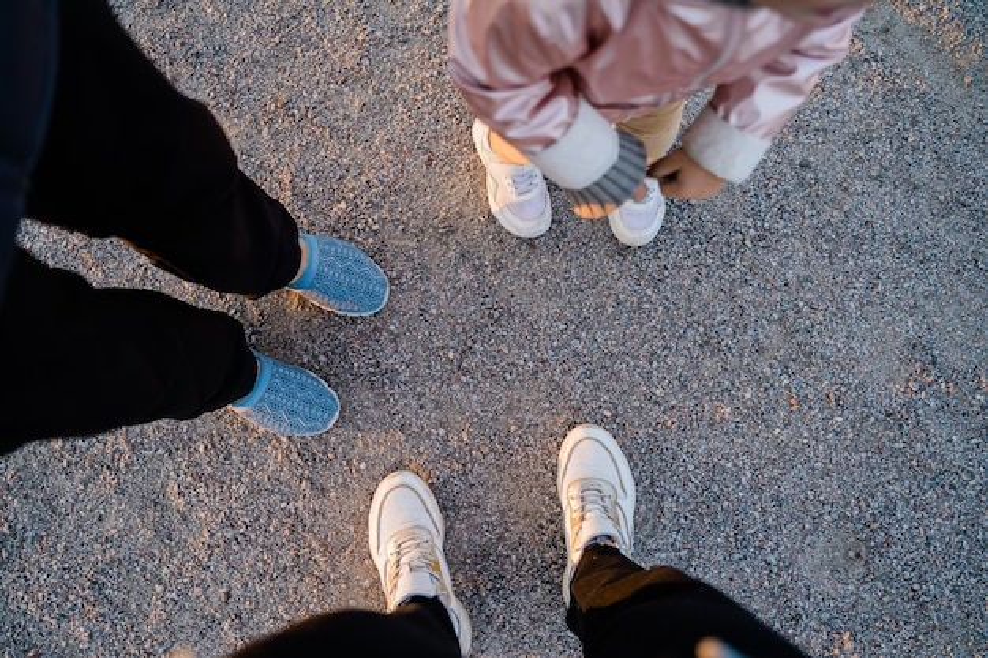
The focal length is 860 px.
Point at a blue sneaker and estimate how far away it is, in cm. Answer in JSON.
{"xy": [288, 400], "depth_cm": 125.3}
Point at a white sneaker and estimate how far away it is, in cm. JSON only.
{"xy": [594, 496], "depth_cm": 126.7}
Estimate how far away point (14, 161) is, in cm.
64.3
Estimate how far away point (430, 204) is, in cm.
138.4
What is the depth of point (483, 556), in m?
1.331
